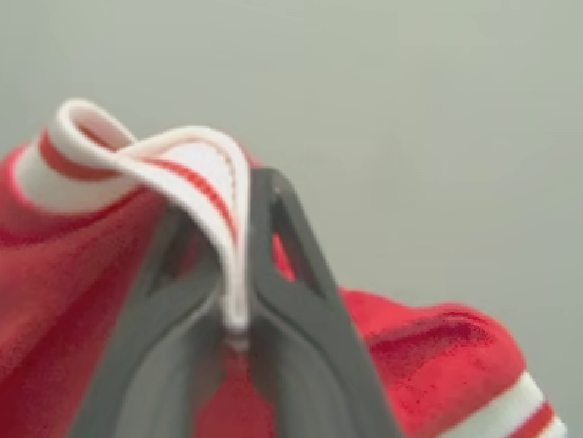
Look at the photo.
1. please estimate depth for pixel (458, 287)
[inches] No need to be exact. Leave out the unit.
26
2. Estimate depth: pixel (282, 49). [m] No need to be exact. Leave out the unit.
0.66
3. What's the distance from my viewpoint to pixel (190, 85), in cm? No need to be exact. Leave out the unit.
72
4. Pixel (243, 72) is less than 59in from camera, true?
Yes
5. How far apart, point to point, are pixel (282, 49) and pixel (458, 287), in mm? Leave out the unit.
268
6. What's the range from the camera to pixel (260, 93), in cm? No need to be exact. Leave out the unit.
68
